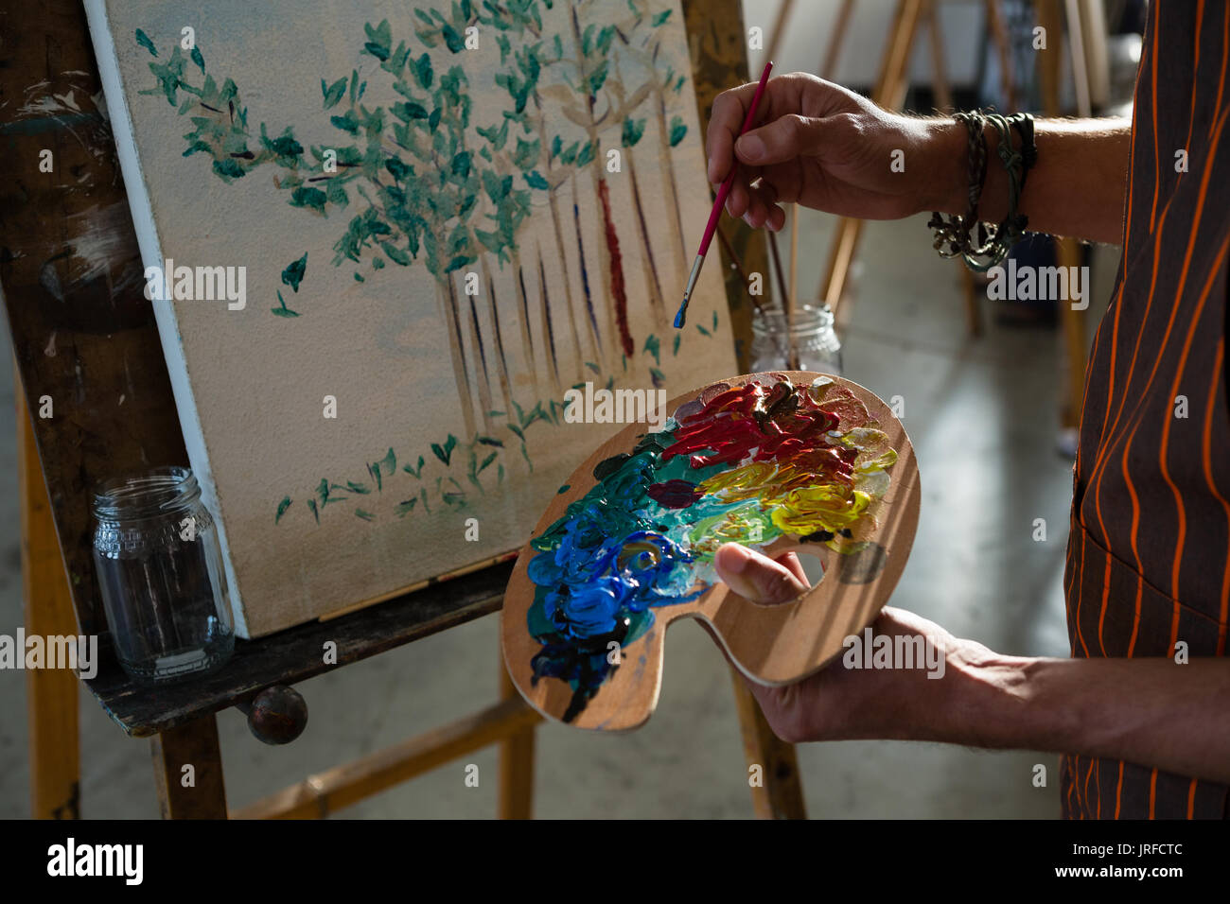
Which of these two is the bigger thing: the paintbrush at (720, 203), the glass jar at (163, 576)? the paintbrush
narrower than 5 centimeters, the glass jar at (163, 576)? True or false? false
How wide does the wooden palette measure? 16.2 centimeters
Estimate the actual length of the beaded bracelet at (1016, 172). 10.5 centimeters
